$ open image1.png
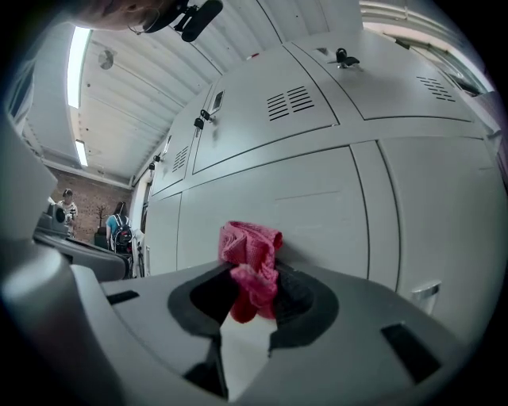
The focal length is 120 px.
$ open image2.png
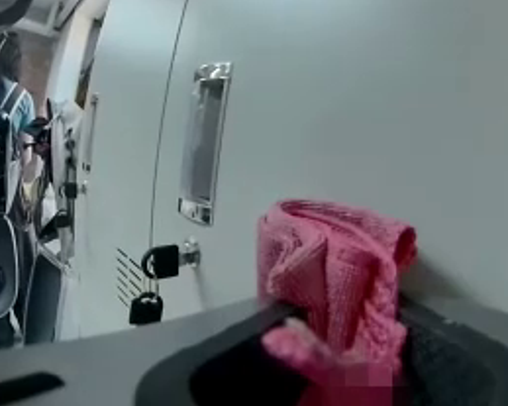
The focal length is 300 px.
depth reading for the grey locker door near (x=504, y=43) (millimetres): 71
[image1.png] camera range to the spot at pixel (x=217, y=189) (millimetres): 177
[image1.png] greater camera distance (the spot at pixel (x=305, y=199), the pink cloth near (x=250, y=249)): spot at pixel (x=305, y=199)
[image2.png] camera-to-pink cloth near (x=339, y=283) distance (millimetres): 91
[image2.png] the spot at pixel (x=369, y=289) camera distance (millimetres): 88
